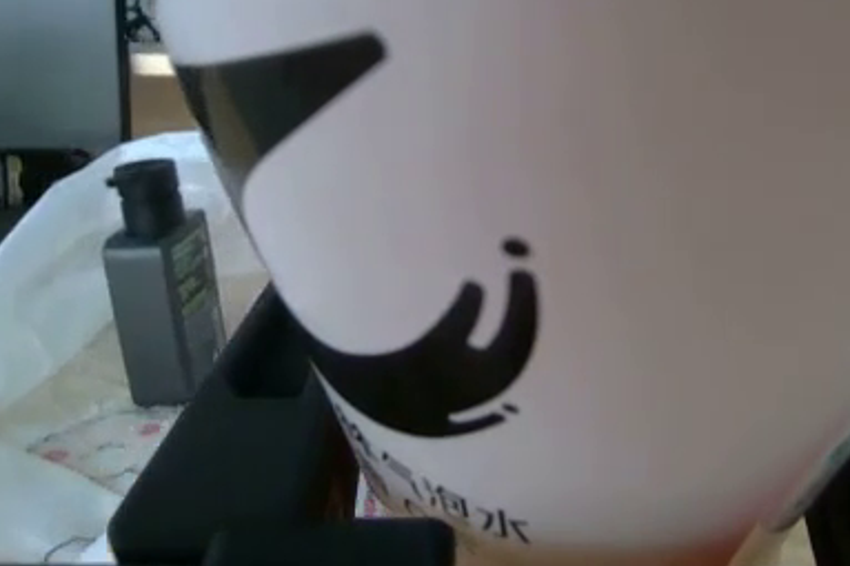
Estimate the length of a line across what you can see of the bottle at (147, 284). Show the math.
Actual size ≈ 5.6 cm
Edges: (110, 291), (213, 272)
Size in the image = √((213 - 110)² + (291 - 272)²) = 105 px
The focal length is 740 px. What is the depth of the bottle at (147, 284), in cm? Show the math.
Depth = focal length × actual size / size in the image = 740 × 5.6 / 105 = 39.5 cm
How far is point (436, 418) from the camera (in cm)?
6.7
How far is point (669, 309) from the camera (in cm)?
5.6
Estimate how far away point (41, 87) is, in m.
0.65
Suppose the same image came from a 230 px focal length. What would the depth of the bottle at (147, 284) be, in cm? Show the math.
Depth = focal length × actual size / size in the image = 230 × 5.6 / 105 = 12.3 cm
